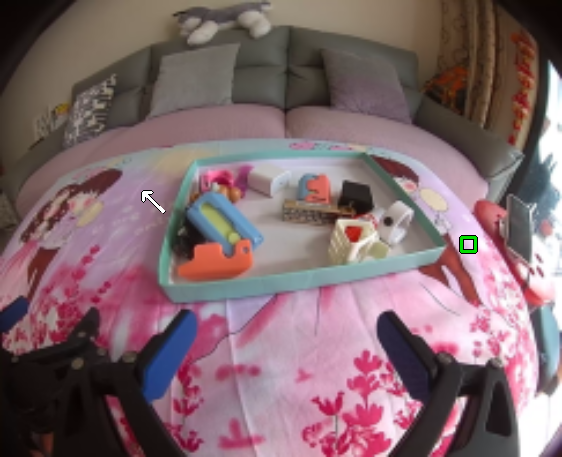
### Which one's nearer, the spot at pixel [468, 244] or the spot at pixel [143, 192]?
The spot at pixel [468, 244].

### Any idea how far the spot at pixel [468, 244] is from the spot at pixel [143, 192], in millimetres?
508 mm.

